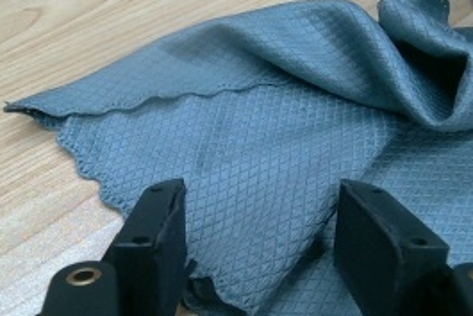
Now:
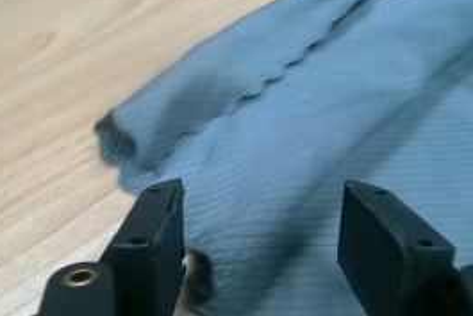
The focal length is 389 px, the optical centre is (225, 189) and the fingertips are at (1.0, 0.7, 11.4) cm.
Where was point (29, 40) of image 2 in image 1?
[16, 13]
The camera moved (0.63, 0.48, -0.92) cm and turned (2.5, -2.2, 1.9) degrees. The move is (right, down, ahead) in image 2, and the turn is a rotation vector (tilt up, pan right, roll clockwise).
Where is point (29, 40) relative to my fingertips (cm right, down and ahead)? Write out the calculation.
In image 1: (16, 13)
Lens distortion: small
With the camera's turn undone = (16, 13) rotated by (-2.5, 2.2, -1.9) degrees = (33, 43)
Disparity in x = 33 - 29 = 4 px, too small to triangulate
Estimated depth ≈ 18.3 cm
Right of the camera = (x - centre x) * depth / focal length = (29 - 225) * 18.3 / 389 = -9.2 cm
Down from the camera = (y - centre y) * depth / focal length = (40 - 189) * 18.3 / 389 = -7.0 cm
From the fingertips = (right, down, depth) - fingertips = (-9.2, -7.0, 18.3) - (1.0, 0.7, 11.4) = (-10.2, -7.7, 6.9) cm
Between the fingers? no
